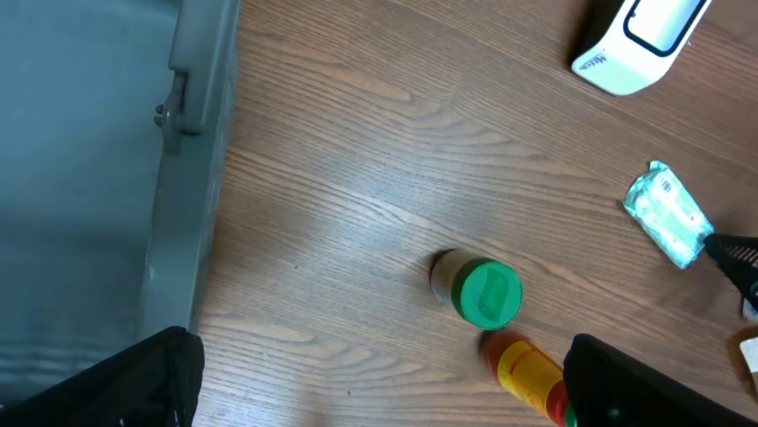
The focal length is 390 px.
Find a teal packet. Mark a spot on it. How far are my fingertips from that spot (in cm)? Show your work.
Where the fingertips would meet: pixel (376, 350), depth ≈ 9.5 cm
Teal packet: pixel (659, 202), depth ≈ 48.1 cm
Forward = object depth − fingertip depth = 48.1 − 9.5 = 38.6 cm
Right of the fingertips ≈ 35.3 cm
Down from the fingertips ≈ -4.9 cm
Total distance = √(forward² + right² + down²) = √(38.6² + 35.3² + (-4.9)²) = 52.5 cm
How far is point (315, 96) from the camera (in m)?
0.404
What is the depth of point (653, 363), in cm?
51.5
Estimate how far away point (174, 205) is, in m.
0.230
